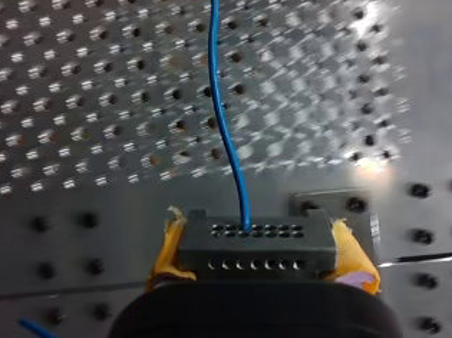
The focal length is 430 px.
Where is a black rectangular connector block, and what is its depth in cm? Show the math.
Position in the image: (284, 249)
Edges: (180, 244), (333, 244)
Size in pixels = 333 - 180 = 153 px
Physical size ≈ 4.0 cm
Depth = focal length · physical size / size in pixels = 430 · 4.0 / 153 = 11.2 cm
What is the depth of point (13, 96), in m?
0.266
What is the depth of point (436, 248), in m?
0.283
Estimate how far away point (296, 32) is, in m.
0.269
